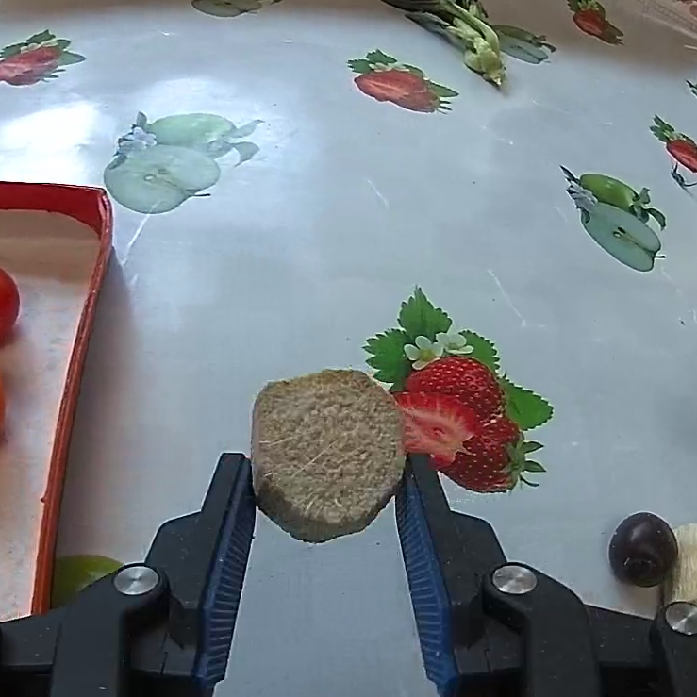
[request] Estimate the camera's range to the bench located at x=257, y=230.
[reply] Seen from the camera, the bench located at x=257, y=230 lies at a depth of 27.1 centimeters.
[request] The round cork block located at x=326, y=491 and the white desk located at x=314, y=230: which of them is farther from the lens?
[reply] Between the round cork block located at x=326, y=491 and the white desk located at x=314, y=230, the greater distance from the camera belongs to the white desk.
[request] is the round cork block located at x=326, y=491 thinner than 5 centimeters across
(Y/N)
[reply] Y
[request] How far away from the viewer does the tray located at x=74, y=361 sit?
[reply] The tray located at x=74, y=361 appears at a camera distance of 18.0 centimeters.
